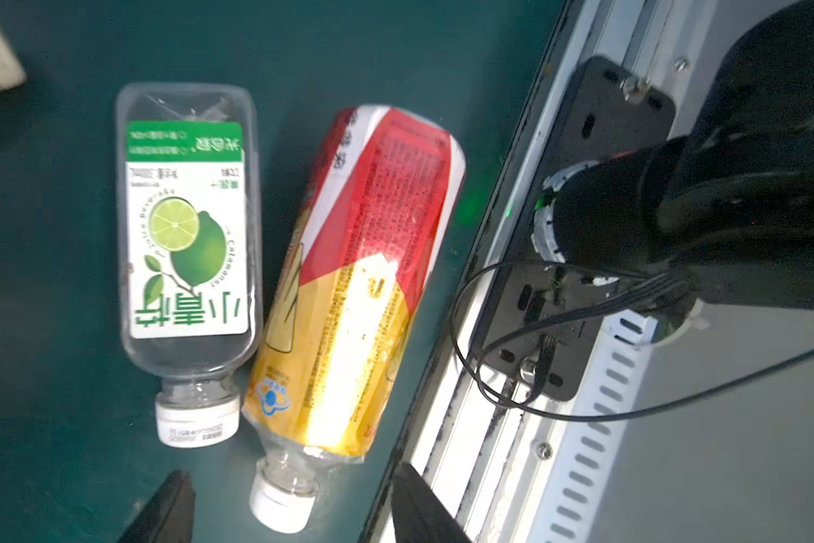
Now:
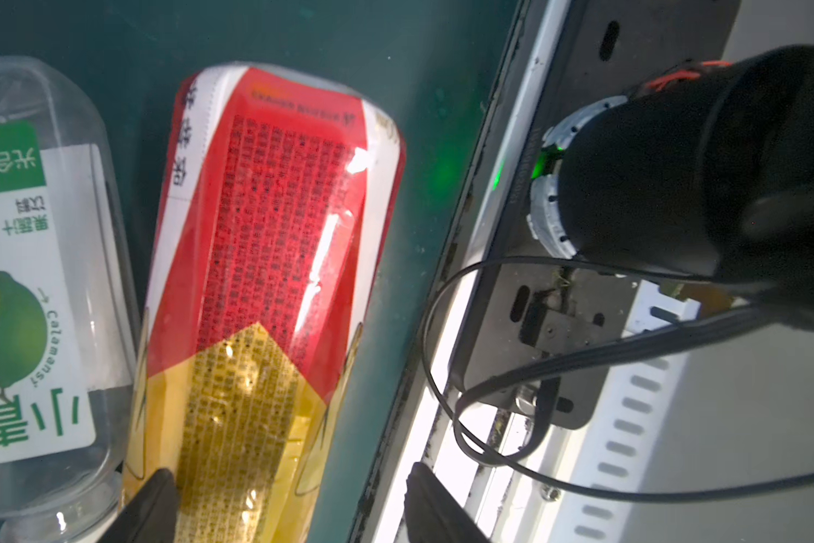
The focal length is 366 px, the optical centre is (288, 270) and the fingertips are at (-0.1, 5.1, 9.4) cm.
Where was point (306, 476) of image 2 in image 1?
[392, 367]
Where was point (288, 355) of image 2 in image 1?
[396, 277]
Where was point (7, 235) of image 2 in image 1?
[212, 189]
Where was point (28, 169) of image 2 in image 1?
[233, 151]
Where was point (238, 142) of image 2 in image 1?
[381, 147]
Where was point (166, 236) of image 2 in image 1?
[324, 198]
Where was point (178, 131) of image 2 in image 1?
[340, 138]
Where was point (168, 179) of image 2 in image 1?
[328, 165]
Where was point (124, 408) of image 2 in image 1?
[264, 314]
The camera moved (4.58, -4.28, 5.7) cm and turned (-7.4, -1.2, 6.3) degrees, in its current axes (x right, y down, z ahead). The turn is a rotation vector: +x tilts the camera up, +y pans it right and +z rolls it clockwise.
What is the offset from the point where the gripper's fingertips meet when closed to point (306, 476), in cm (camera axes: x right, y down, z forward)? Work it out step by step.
In image 1: (392, 367)
Lens distortion: small
Corrected for the turn = (392, 367) rotated by (7.4, 1.2, -6.3) degrees = (405, 306)
Disparity in y = 306 - 476 = -170 px
Pixels from centre = 306 - 270 = 36 px
Depth = (focal length * move down - pixels from centre * move ahead) / disparity = (366 * (-4.28) - 36 * 5.7) / (-170) = (-1566.48 - 205.2) / (-170) = -1771.68 / (-170) = 10.4 cm
Right of the camera: about 0.5 cm
Down from the camera: about 5.4 cm
From the fingertips = (right, down, depth) - fingertips = (0.5, 5.4, 10.4) - (-0.1, 5.1, 9.4) = (0.6, 0.3, 1.0) cm
Between the fingers? maybe
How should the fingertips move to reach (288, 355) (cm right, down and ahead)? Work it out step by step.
In image 1: (396, 277)
Lens distortion: small
Corrected for the turn = (396, 277) rotated by (7.4, 1.2, -6.3) degrees = (403, 217)
Disparity in y = 217 - 355 = -138 px
Pixels from centre = 217 - 270 = -53 px
Depth = (focal length * move down - pixels from centre * move ahead) / disparity = (366 * (-4.28) - (-53) * 5.7) / (-138) = (-1566.48 - (-302.1)) / (-138) = -1264.38 / (-138) = 9.2 cm
Right of the camera = (x - centre x) * depth / focal length = (288 - 288) * 9.2 / 366 = 0.0 cm
Down from the camera = (y - centre y) * depth / focal length = (355 - 270) * 9.2 / 366 = 2.1 cm
From the fingertips = (right, down, depth) - fingertips = (0.0, 2.1, 9.2) - (-0.1, 5.1, 9.4) = (0.1, -3.0, -0.2) cm
Between the fingers? no
